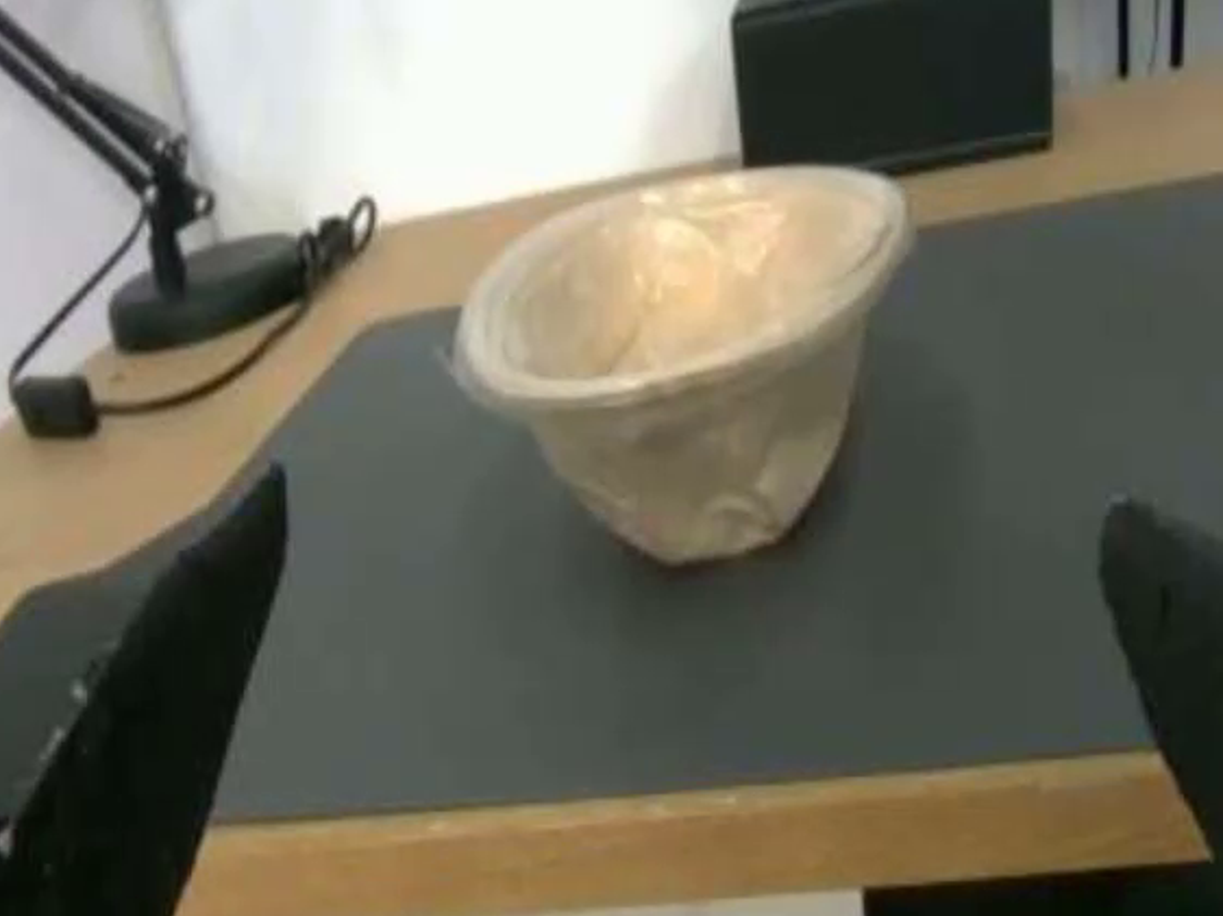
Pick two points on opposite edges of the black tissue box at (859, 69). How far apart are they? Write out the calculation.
Physical size ≈ 19.6 cm
Edges: (736, 88), (1050, 40)
Size in the image = √((1050 − 736)² + (88 − 40)²) = 318 px
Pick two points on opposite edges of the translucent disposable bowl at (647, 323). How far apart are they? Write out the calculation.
Physical size ≈ 13.6 cm
Edges: (491, 268), (852, 397)
Size in the image = √((852 − 491)² + (397 − 268)²) = 383 px
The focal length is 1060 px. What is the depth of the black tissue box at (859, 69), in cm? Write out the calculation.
Depth = focal length × physical size / size in the image = 1060 × 19.6 / 318 = 65.3 cm
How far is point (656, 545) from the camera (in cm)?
34.4
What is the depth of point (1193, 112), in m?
0.677
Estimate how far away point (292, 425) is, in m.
0.545
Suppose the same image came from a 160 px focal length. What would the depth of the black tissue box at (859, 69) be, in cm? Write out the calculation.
Depth = focal length × physical size / size in the image = 160 × 19.6 / 318 = 9.9 cm
